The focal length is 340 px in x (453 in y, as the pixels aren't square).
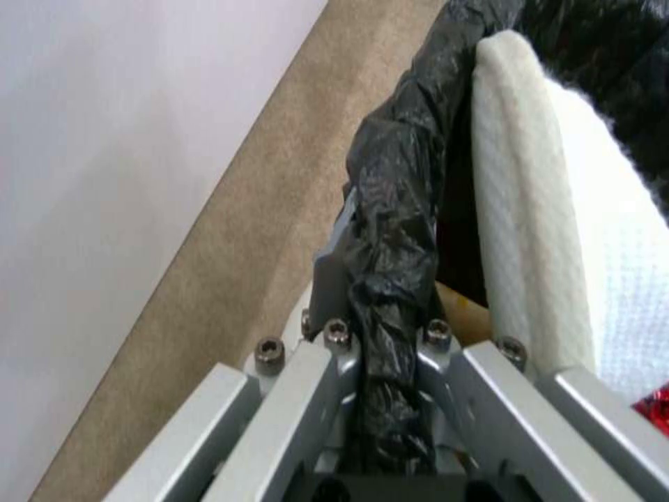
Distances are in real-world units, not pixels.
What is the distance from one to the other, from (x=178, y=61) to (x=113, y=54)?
0.281 ft

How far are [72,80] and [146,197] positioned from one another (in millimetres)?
154

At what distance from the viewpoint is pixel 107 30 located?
0.772 feet

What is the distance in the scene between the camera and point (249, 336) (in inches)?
19.65

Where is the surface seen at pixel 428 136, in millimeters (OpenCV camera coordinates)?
(33, -31, 124)

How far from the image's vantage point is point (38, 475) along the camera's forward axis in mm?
372

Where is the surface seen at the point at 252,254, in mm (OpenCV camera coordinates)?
(-133, 6, 548)

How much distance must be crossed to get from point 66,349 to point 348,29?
75.9cm

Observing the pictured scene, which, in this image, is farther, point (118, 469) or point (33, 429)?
point (118, 469)

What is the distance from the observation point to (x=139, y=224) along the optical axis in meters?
0.377

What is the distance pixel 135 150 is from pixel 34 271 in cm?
11.0

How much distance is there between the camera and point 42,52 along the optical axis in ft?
0.648

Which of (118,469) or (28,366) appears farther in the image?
(118,469)

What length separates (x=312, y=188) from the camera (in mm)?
629

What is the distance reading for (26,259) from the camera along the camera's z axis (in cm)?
24.0

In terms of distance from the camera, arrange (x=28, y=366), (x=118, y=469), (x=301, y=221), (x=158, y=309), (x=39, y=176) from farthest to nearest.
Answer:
(x=301, y=221) → (x=158, y=309) → (x=118, y=469) → (x=28, y=366) → (x=39, y=176)

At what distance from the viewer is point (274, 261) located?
554mm

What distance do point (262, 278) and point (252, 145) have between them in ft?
0.667

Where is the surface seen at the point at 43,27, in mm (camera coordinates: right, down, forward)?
(-166, -94, 192)

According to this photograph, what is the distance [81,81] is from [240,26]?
0.243 metres

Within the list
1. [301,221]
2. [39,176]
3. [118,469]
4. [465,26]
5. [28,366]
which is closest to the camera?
[465,26]

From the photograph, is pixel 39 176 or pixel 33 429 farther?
pixel 33 429

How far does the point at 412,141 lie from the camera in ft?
0.391
